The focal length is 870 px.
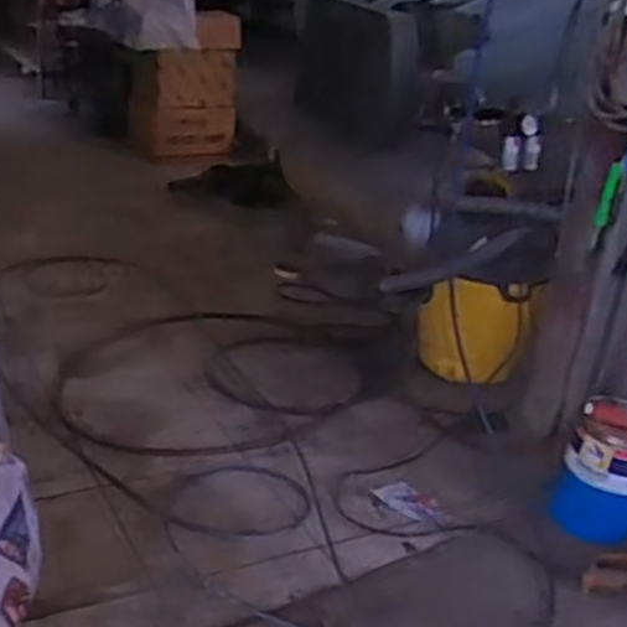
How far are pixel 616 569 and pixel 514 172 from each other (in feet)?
4.33

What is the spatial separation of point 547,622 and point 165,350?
115.8 centimetres

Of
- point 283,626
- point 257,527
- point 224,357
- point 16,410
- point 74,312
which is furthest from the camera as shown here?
point 74,312

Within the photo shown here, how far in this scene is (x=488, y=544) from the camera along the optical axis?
61.70 inches

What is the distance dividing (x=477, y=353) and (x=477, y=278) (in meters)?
0.18

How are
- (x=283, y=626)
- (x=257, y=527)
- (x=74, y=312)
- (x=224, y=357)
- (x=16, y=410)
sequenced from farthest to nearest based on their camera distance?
(x=74, y=312)
(x=224, y=357)
(x=16, y=410)
(x=257, y=527)
(x=283, y=626)

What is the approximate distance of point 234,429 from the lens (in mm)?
1923

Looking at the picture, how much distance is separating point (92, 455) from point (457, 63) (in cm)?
153.8

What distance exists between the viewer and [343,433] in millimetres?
1833

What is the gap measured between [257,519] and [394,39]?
1450 millimetres

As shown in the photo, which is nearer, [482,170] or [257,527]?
[257,527]

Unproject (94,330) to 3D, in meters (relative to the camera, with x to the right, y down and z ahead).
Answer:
(-0.599, 0.047, 2.363)

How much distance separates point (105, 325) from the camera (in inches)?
93.86

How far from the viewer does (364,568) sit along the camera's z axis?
4.929ft

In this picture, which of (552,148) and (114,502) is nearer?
(114,502)

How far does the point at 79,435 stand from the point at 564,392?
40.39 inches

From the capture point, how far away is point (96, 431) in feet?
5.91

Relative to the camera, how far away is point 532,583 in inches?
59.46

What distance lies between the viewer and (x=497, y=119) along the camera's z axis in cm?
256.5

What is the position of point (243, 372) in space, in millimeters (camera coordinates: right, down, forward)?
(-171, 144, 2112)

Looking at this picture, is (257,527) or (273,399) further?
(273,399)

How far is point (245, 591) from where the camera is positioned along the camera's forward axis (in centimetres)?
139.3

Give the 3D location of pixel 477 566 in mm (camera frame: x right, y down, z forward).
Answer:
(286, 442, 1504)
